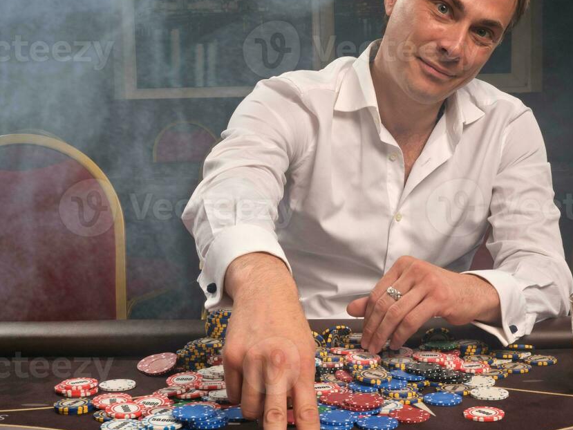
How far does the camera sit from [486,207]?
196 cm

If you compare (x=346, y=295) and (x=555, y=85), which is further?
(x=555, y=85)

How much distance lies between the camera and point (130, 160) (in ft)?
12.3

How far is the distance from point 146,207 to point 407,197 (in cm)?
206

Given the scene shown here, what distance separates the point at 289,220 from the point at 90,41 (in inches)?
86.2

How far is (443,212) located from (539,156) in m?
0.30

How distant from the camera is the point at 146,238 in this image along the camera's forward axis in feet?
12.3

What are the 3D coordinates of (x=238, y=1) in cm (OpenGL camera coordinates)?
(-23, 101, -376)

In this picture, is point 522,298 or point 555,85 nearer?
point 522,298

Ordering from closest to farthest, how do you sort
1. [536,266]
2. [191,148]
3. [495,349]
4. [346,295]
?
[495,349]
[536,266]
[346,295]
[191,148]

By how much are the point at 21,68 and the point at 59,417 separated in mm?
2988

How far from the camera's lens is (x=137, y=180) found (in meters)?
3.67

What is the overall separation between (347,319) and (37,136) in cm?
113

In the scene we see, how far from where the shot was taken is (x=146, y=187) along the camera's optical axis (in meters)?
3.64

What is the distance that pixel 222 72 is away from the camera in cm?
376

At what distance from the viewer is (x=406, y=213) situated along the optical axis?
1.91m

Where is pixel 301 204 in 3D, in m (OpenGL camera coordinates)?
(0.04, 0.03, -1.93)

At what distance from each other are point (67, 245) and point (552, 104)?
258 cm

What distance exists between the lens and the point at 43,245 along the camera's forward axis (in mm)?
2054

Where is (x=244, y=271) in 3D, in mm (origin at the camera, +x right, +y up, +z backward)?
(-60, -81, -1138)

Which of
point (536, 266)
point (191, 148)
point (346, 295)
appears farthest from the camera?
point (191, 148)

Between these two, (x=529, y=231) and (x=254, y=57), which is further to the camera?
(x=254, y=57)

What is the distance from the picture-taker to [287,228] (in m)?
1.97
